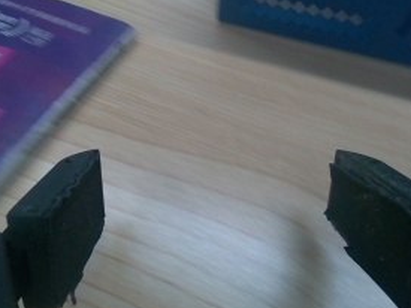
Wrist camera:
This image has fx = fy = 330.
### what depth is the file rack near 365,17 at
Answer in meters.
~0.146 meters

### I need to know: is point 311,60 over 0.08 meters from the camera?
Yep

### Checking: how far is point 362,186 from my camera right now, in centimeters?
~7.4 centimeters

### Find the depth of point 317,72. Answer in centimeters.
~15.5 centimeters

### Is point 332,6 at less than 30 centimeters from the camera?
Yep

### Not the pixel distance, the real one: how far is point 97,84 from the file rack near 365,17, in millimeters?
~124 millimeters

